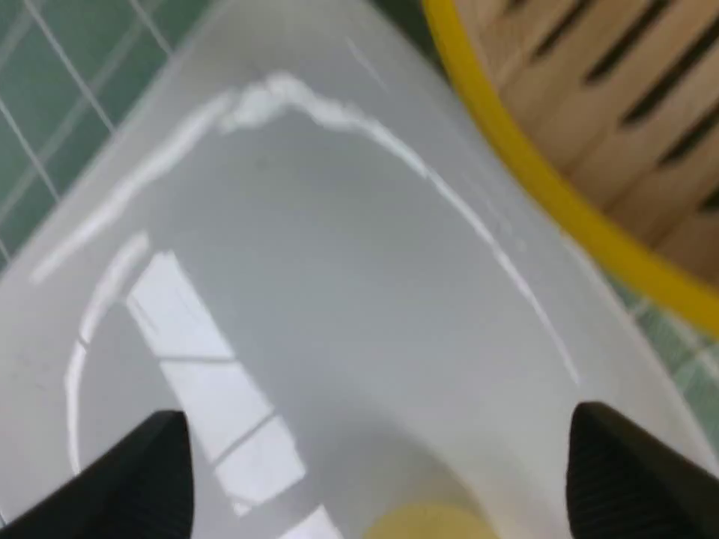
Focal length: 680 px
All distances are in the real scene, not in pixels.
The vector from point <398, 376> to point <468, 235> has a length of 5.4 centimeters.
The vector from point <381, 248> to point <216, 224> has a length of 6.9 centimeters.
The vector from point <365, 373> to point <663, 227> has a length of 10.8 centimeters.
